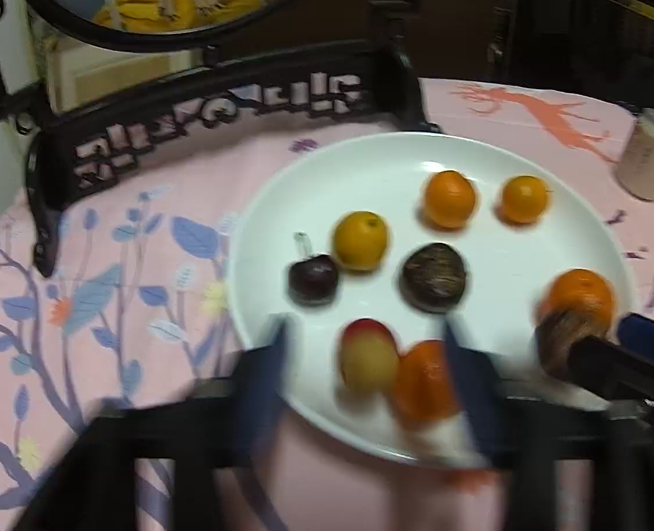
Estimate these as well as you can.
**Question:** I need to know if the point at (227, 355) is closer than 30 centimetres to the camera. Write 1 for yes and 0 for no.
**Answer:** 1

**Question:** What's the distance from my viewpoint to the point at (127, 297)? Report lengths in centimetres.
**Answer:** Roughly 21.7 centimetres

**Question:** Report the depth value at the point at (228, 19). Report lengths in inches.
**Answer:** Roughly 9.1 inches

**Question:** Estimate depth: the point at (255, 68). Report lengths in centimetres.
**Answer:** Roughly 26.9 centimetres

